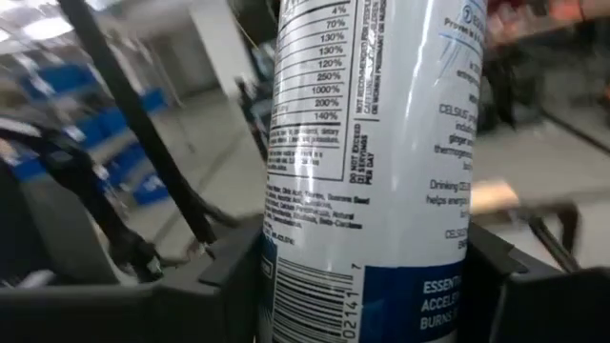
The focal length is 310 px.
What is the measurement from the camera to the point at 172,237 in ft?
9.139

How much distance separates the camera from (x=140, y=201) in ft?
11.568

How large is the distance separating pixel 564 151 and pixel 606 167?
0.918ft

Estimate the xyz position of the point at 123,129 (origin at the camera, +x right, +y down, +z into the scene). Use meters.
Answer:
(-2.150, -0.524, 3.609)

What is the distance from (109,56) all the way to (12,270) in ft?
4.777

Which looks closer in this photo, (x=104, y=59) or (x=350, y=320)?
(x=350, y=320)

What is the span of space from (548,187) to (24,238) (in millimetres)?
2886

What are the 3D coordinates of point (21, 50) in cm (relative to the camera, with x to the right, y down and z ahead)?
(-263.5, -114.6, 282.9)

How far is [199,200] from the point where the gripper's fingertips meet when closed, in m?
0.667

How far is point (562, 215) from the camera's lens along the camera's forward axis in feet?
2.028

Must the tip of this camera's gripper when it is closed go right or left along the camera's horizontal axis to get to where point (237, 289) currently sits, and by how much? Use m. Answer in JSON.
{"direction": "left", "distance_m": 0.025}

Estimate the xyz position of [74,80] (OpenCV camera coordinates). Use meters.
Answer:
(-2.336, -0.942, 3.082)

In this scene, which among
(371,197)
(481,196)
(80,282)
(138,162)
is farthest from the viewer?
(138,162)

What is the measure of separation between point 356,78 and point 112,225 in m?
0.864

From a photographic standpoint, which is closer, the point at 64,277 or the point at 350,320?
the point at 350,320

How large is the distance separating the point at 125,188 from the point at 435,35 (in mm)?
4153

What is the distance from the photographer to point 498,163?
2.275 metres

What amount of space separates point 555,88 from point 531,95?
2.487ft

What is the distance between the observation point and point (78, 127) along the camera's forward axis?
313.7 centimetres

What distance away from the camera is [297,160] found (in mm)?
71

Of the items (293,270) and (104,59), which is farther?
(104,59)

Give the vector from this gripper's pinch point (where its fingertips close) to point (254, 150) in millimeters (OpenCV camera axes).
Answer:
(-685, -325, 3932)

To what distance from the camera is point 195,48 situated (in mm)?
5230

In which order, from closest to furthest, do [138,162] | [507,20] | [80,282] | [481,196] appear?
[481,196], [80,282], [507,20], [138,162]

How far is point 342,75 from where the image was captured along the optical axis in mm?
66

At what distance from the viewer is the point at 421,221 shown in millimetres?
64

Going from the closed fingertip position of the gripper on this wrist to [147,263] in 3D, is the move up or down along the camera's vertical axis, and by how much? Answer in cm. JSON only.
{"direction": "down", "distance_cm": 23.3}
